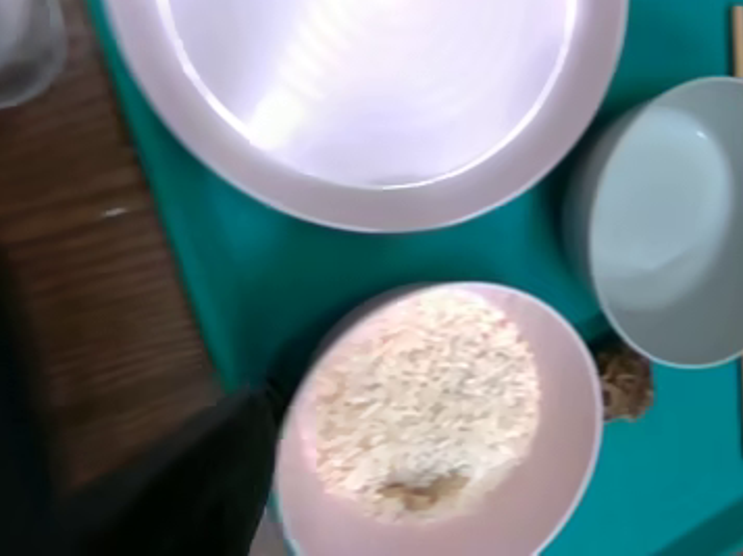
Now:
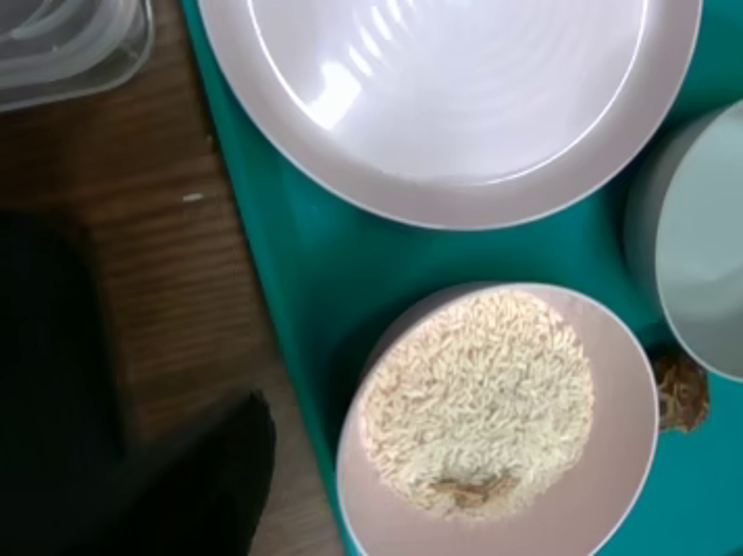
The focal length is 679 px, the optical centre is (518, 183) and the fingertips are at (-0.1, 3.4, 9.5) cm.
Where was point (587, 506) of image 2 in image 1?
[537, 501]
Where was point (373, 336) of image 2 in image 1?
[311, 344]
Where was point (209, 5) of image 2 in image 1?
[121, 13]
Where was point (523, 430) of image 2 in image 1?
[468, 429]
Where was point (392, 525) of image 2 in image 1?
[339, 533]
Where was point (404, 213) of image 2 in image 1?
[338, 218]
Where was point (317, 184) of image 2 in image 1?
[246, 193]
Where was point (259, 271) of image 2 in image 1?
[188, 285]
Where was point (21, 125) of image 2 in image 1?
out of view
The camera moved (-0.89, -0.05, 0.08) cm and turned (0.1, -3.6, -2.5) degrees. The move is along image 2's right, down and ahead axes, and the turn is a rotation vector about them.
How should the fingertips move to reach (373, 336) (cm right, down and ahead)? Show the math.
Match in image 1: (311, 344)
Lens distortion: small
With the camera's turn undone = (311, 344) rotated by (-0.1, 3.6, 2.5) degrees = (350, 334)
Disparity in x = 350 - 373 = -23 px
Pixels from centre = 350 - 518 = -168 px
Depth = (focal length × move right - pixels from centre × move ahead) / disparity = (679 × (-0.89) - (-168) × 0.08) / (-23) = (-604.31 - (-13.44)) / (-23) = -590.87 / (-23) = 25.7 cm
Right of the camera = (x - centre x) × depth / focal length = (373 - 518) × 25.7 / 679 = -5.5 cm
Down from the camera = (y - centre y) × depth / focal length = (336 - 183) × 25.7 / 679 = 5.8 cm
From the fingertips = (right, down, depth) - fingertips = (-5.5, 5.8, 25.7) - (-0.1, 3.4, 9.5) = (-5.4, 2.4, 16.2) cm
Between the fingers? no
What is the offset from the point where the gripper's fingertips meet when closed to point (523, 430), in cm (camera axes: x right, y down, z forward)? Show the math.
Match in image 1: (468, 429)
Lens distortion: small
With the camera's turn undone = (468, 429) rotated by (-0.1, 3.6, 2.5) degrees = (500, 428)
Disparity in x = 500 - 523 = -23 px
Pixels from centre = 500 - 518 = -18 px
Depth = (focal length × move right - pixels from centre × move ahead) / disparity = (679 × (-0.89) - (-18) × 0.08) / (-23) = (-604.31 - (-1.44)) / (-23) = -602.87 / (-23) = 26.2 cm
Right of the camera = (x - centre x) × depth / focal length = (523 - 518) × 26.2 / 679 = 0.2 cm
Down from the camera = (y - centre y) × depth / focal length = (430 - 183) × 26.2 / 679 = 9.5 cm
From the fingertips = (right, down, depth) - fingertips = (0.2, 9.5, 26.2) - (-0.1, 3.4, 9.5) = (0.3, 6.1, 16.7) cm
Between the fingers? no
